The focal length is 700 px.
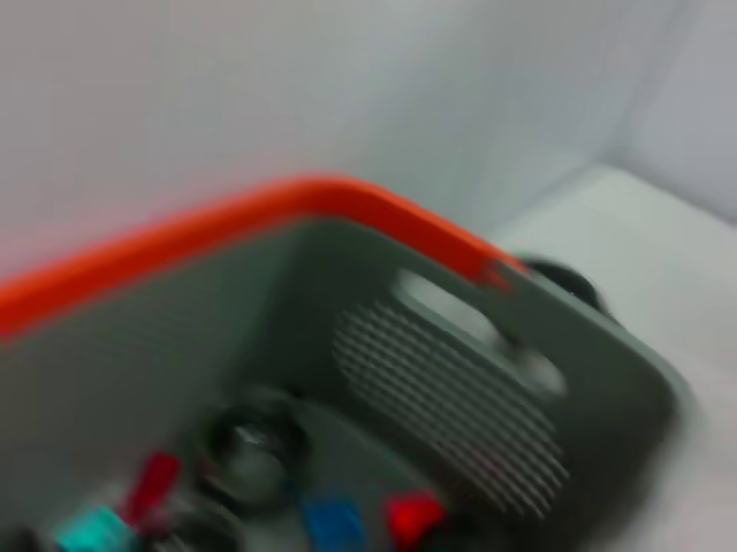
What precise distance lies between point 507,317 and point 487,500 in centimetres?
13.7

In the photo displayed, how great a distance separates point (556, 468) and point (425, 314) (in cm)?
11.5

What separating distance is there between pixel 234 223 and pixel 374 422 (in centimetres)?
19.0

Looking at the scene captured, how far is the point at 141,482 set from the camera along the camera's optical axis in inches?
17.21

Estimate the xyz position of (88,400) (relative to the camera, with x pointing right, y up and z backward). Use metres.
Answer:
(-0.144, -0.064, -0.374)

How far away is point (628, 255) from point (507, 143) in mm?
219

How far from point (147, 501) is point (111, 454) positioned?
0.126ft

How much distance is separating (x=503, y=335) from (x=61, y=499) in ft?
0.927

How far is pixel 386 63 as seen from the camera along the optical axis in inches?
16.59

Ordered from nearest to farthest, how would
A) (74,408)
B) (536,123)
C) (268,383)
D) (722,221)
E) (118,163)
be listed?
(118,163) < (74,408) < (268,383) < (536,123) < (722,221)

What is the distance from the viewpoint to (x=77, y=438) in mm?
385

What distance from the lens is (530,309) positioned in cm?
37.2

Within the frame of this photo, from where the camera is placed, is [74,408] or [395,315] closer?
[74,408]

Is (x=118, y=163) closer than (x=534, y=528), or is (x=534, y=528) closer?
(x=118, y=163)

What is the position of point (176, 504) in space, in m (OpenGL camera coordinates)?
(-0.112, -0.137, -0.432)

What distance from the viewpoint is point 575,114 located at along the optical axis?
705 millimetres

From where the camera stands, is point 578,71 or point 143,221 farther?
point 578,71

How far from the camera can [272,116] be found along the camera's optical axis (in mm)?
375

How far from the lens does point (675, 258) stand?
0.752 meters

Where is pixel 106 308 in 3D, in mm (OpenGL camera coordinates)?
(-124, -14, -344)

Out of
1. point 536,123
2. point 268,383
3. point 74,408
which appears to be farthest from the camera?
point 536,123

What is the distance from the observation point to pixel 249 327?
44.5cm

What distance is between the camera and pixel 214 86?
33.4cm
